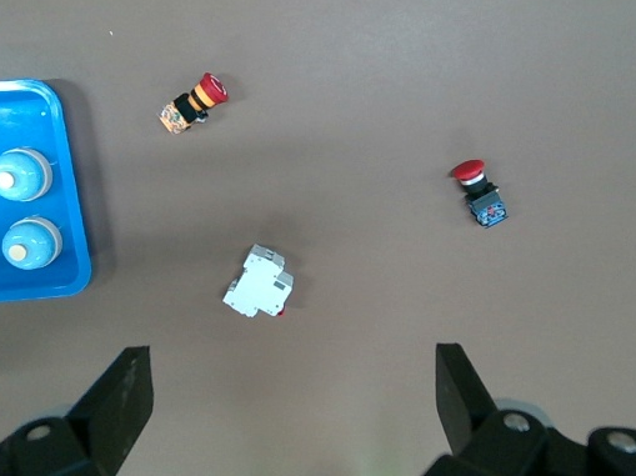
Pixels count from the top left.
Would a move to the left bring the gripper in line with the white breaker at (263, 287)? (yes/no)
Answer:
Yes
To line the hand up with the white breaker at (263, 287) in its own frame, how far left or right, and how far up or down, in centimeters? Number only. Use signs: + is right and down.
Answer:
[-6.1, 12.2]
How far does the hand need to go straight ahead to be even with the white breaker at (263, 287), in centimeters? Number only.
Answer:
41.3
